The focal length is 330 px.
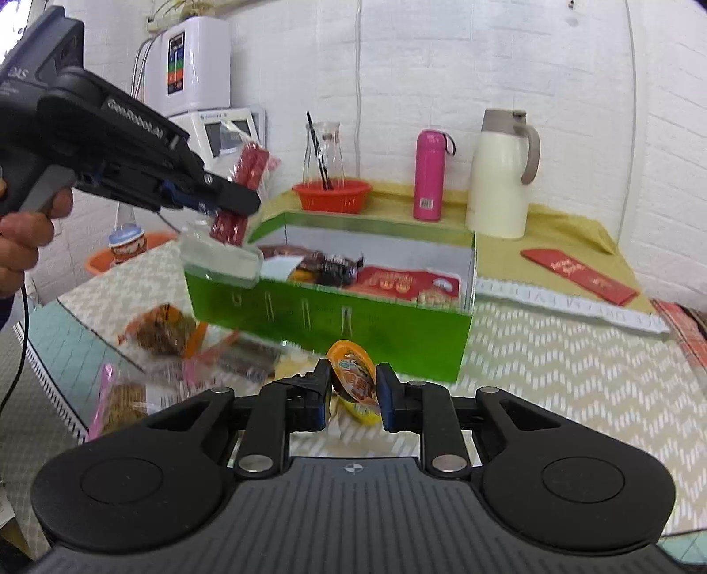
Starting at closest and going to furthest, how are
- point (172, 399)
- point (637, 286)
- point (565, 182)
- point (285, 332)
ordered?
point (172, 399) < point (285, 332) < point (637, 286) < point (565, 182)

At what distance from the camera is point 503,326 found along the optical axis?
325 mm

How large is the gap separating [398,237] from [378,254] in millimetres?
39

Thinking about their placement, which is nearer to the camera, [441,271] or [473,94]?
[441,271]

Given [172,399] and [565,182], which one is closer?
[172,399]

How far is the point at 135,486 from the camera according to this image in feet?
0.135

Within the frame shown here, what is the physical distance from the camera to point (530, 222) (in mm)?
643

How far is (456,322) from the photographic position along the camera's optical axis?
0.224 metres

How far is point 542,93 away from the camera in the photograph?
536 millimetres

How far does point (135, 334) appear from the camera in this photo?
26.1 cm

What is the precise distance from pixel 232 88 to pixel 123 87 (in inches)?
17.26

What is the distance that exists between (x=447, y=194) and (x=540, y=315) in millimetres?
450

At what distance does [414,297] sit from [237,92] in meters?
0.897

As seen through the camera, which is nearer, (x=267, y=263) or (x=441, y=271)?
(x=267, y=263)

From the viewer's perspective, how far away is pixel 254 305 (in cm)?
28.8

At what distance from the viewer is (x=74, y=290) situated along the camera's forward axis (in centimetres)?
39.6

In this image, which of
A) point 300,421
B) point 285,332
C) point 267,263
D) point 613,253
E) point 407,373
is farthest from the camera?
point 613,253

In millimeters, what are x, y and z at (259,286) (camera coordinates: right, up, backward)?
(-81, 1, -275)

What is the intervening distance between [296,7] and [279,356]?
0.920 metres

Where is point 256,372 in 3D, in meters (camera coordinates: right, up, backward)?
(-0.081, -0.070, -0.257)

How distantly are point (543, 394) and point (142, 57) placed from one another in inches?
43.86

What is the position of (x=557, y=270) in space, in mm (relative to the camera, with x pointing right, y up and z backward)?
(324, 28, -457)

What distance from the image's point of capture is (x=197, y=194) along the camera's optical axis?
178 mm
